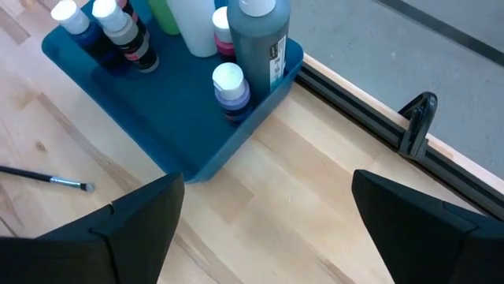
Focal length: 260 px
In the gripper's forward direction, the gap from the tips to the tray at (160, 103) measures twenty-three centimetres.
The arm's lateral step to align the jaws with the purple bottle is three centimetres left.
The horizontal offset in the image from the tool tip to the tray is thirteen centimetres left.
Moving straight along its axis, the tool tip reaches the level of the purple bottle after thirteen centimetres.
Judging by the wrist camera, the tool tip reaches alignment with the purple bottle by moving up.
